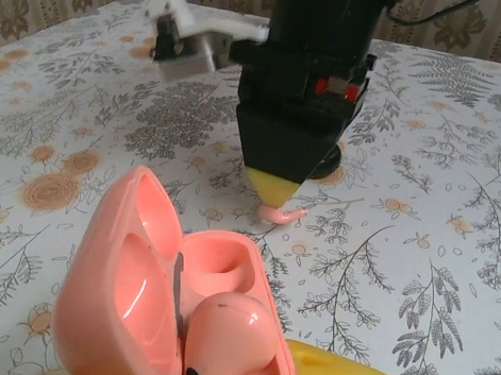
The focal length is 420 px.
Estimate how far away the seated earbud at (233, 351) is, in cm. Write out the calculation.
Physical size ≈ 1.5 cm
Edge pixels: (184, 351), (277, 351)
Size in pixels = 277 - 184 = 93 px
Depth = focal length · physical size / size in pixels = 420 · 1.5 / 93 = 6.8 cm
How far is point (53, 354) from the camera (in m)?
0.222
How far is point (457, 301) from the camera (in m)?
0.255
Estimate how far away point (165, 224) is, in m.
0.097
